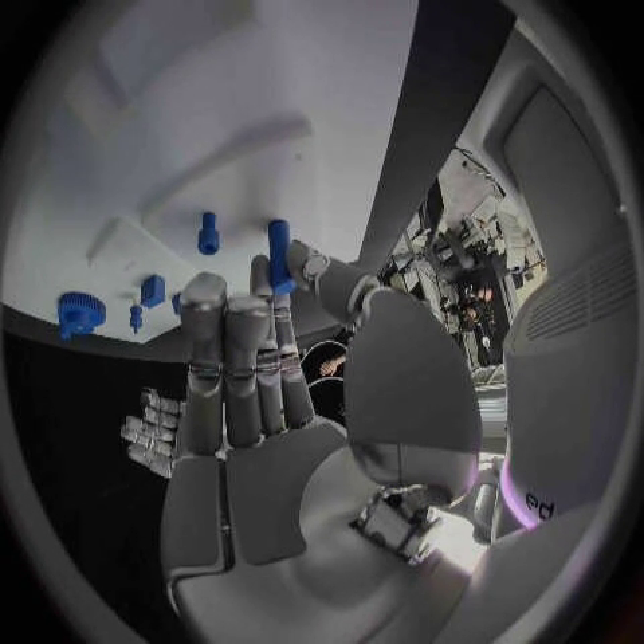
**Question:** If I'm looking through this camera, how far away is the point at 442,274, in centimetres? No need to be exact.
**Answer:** Roughly 196cm

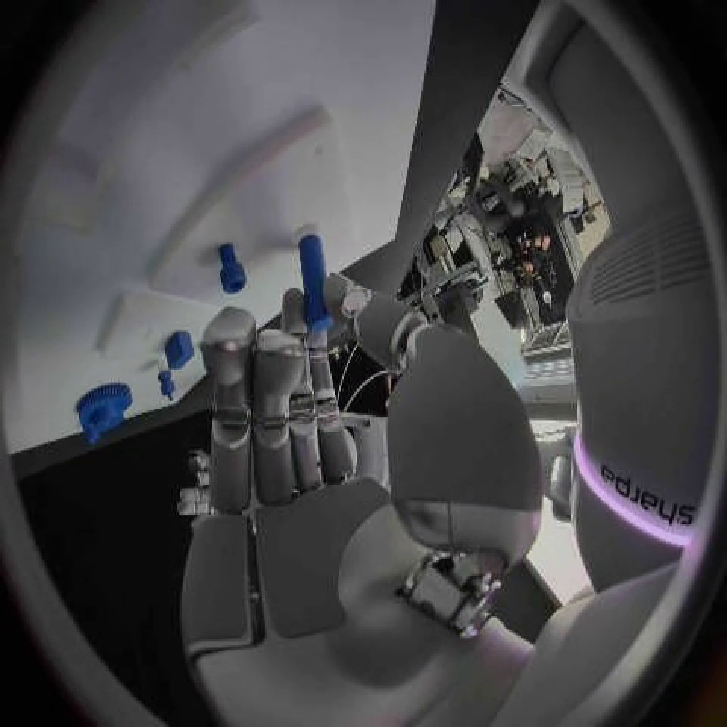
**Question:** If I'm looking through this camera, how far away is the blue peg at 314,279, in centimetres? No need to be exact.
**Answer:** Roughly 12cm

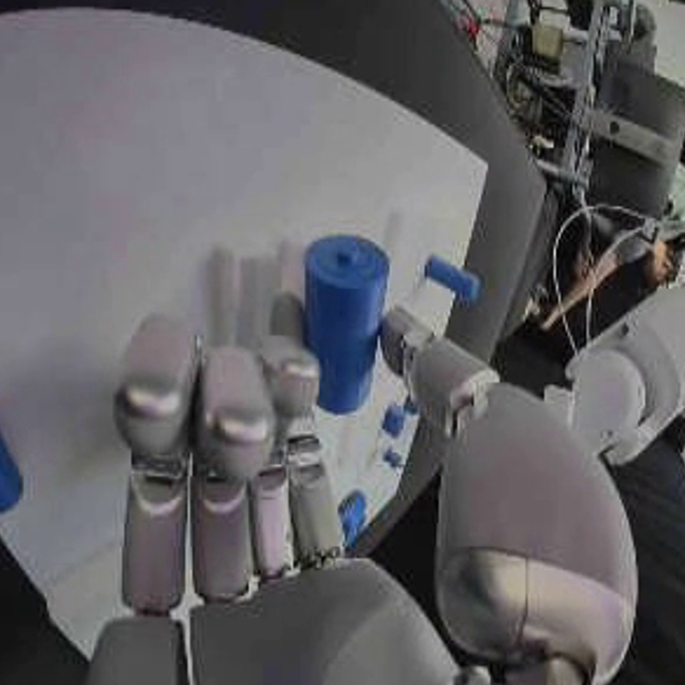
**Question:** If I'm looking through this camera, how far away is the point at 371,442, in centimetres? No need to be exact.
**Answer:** Roughly 29cm

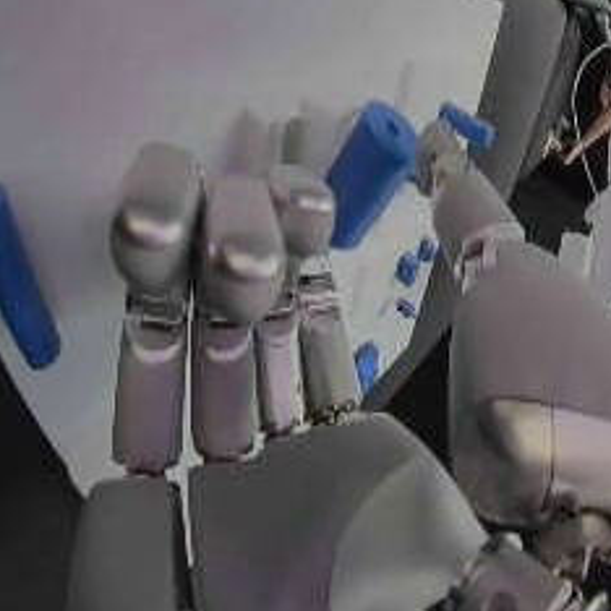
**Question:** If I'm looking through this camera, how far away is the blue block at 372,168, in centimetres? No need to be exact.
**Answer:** Roughly 14cm

